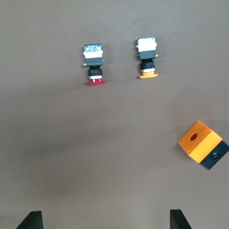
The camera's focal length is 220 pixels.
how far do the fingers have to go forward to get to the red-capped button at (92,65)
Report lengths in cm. approximately 28.3 centimetres
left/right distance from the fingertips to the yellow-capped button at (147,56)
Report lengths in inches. right 2.6 inches
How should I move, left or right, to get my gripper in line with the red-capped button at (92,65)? left
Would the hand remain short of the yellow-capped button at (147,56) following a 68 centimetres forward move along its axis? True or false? false
